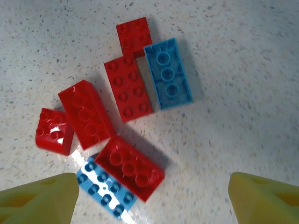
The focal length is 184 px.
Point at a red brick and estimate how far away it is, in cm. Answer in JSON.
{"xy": [130, 168], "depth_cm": 17.7}
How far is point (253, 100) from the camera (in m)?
0.19
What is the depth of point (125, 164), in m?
0.18
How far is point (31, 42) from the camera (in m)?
0.21
